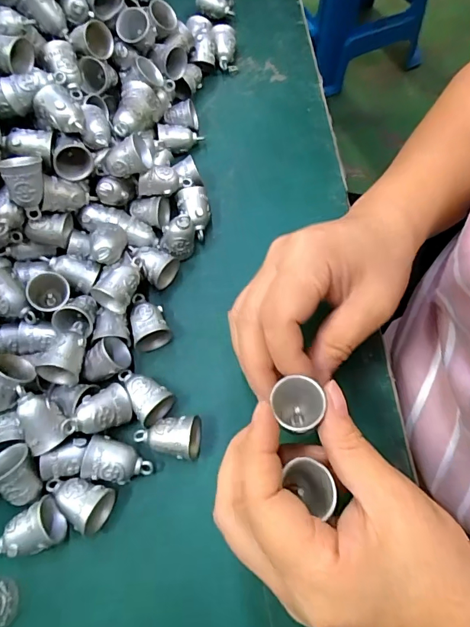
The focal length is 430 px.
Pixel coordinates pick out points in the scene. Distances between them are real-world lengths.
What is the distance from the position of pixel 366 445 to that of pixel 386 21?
127.2 centimetres

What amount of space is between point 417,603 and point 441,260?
0.231m

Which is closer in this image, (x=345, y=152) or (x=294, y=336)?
(x=294, y=336)

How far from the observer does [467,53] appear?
1273mm

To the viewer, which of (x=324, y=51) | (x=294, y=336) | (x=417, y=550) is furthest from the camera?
(x=324, y=51)

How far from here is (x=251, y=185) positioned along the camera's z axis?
33.7 centimetres

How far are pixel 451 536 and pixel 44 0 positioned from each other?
39.3cm

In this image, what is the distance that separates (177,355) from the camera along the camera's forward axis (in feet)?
0.957

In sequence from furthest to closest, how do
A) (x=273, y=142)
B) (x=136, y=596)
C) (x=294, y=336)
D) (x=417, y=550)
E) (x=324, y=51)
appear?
(x=324, y=51), (x=273, y=142), (x=136, y=596), (x=294, y=336), (x=417, y=550)

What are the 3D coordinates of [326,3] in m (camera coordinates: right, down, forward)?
(0.226, -0.770, 0.984)

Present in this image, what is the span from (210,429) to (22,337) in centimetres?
13.2

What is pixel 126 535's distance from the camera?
256 millimetres

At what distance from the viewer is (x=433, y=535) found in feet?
0.579

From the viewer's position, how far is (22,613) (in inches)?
9.67

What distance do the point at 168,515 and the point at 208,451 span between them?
0.040m

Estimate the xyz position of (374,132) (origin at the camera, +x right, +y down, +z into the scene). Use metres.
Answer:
(0.414, -0.541, 1.218)

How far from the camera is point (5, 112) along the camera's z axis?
0.870 ft

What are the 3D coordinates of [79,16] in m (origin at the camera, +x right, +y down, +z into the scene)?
(-0.113, -0.216, 0.291)

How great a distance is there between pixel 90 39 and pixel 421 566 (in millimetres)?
356

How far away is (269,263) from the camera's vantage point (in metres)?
0.223

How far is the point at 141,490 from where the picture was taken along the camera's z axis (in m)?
0.263

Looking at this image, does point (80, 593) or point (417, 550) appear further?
point (80, 593)

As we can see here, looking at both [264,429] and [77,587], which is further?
[77,587]
